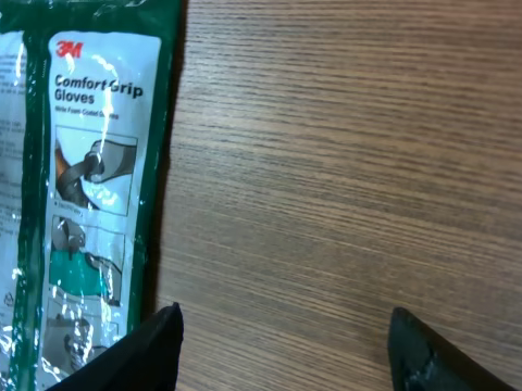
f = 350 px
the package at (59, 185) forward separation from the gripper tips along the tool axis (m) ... 0.094
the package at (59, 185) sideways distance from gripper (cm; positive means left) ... +11.7
